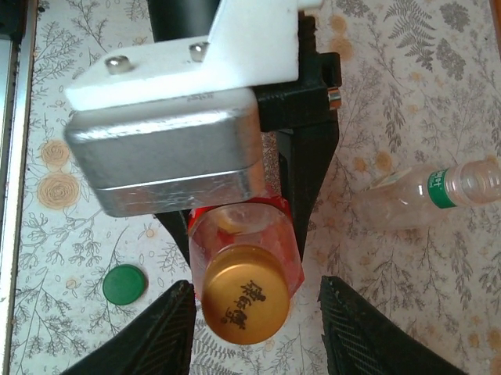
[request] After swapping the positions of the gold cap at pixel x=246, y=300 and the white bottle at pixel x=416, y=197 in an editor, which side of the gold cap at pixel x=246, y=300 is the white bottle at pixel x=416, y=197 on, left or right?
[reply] Left
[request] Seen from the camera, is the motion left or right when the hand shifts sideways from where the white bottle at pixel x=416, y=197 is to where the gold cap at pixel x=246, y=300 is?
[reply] Left
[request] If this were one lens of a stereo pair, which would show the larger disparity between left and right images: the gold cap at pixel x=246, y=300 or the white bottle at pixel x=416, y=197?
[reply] The gold cap
